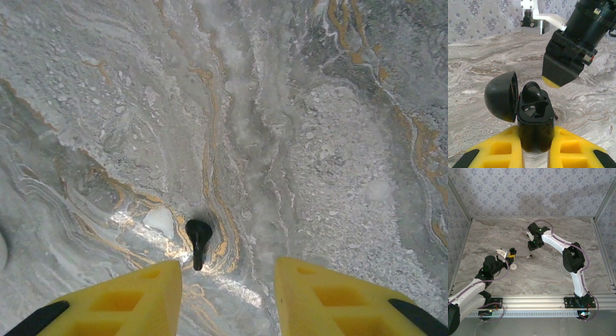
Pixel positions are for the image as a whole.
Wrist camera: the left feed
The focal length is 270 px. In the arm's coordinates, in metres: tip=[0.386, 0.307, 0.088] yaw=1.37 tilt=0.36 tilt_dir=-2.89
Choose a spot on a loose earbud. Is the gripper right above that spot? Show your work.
Loose earbud: pixel (198, 237)
Where the gripper would land: (245, 214)
Gap right in the picture ≈ -0.027 m
Gap up in the picture ≈ -0.012 m
Picture right, in the arm's axes = (cos(yaw), sin(yaw)) = (cos(1.37), sin(1.37)) = (0.199, 0.980)
Picture up, in the arm's axes = (-sin(yaw), cos(yaw)) = (-0.980, 0.199)
Move = gap right * picture right + gap up * picture up = -0.027 * (0.199, 0.980) + (-0.012) * (-0.980, 0.199) = (0.006, -0.029) m
Target = tip + move = (0.386, 0.307) + (0.006, -0.029) = (0.392, 0.278) m
Length of the move = sqrt(0.006^2 + (-0.029)^2) = 0.030 m
Lined up (within 0.02 m)? 0.030 >= 0.02, so no
